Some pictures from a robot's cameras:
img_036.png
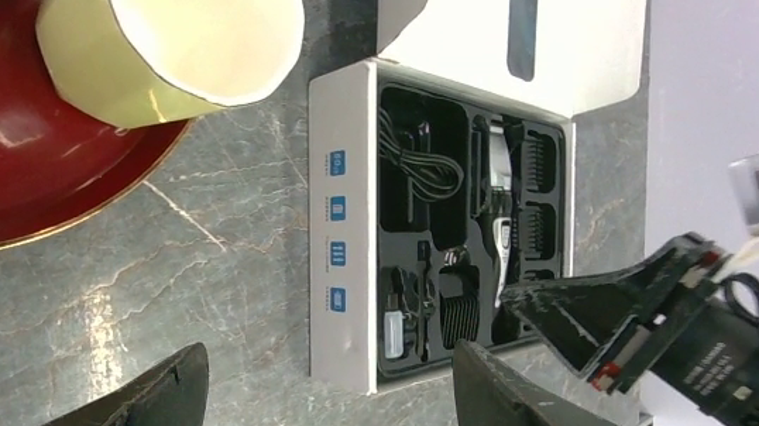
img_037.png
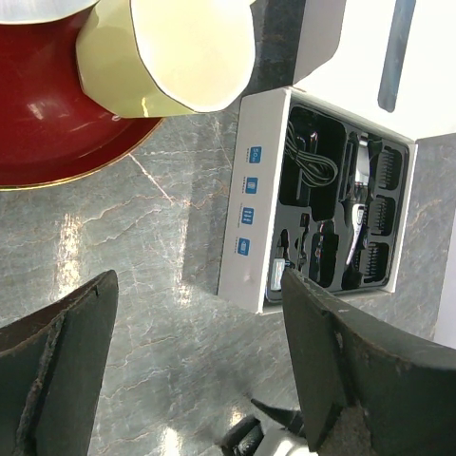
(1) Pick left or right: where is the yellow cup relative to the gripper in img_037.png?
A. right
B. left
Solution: B
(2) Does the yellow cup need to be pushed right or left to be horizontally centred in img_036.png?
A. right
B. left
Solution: A
